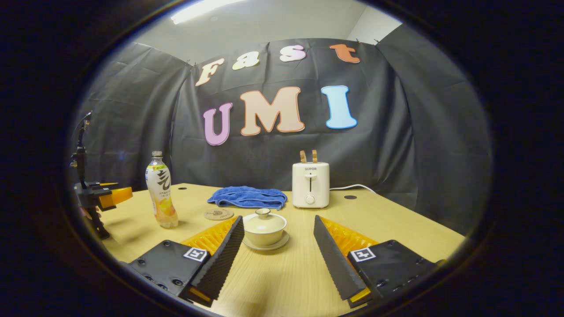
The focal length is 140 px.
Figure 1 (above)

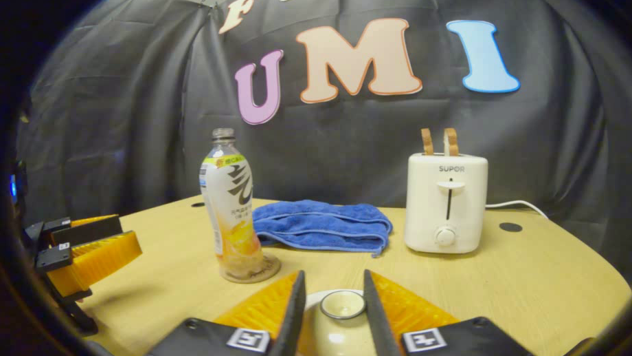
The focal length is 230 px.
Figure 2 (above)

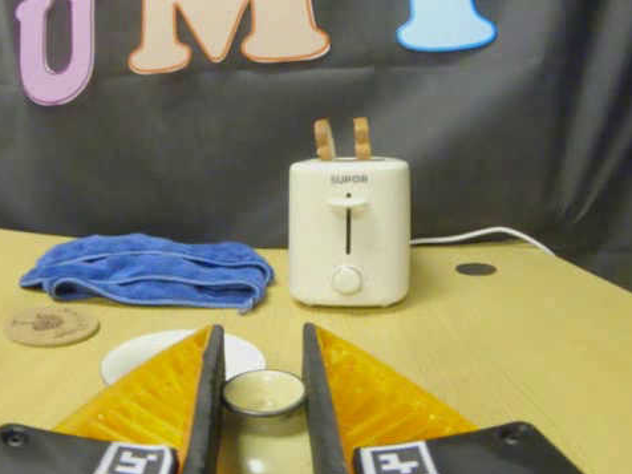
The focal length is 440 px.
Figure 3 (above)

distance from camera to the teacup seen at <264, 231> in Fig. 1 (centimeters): 20.3
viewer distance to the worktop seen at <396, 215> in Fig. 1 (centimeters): 28.4
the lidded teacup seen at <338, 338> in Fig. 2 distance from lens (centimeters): 9.8
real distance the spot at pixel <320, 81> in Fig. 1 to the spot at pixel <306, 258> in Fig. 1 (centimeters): 95.5
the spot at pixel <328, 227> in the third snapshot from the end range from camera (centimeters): 11.6
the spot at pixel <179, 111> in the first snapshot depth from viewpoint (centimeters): 87.3
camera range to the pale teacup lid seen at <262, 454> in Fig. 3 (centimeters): 11.5
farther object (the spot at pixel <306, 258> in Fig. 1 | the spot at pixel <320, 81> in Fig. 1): spot at pixel <320, 81> in Fig. 1
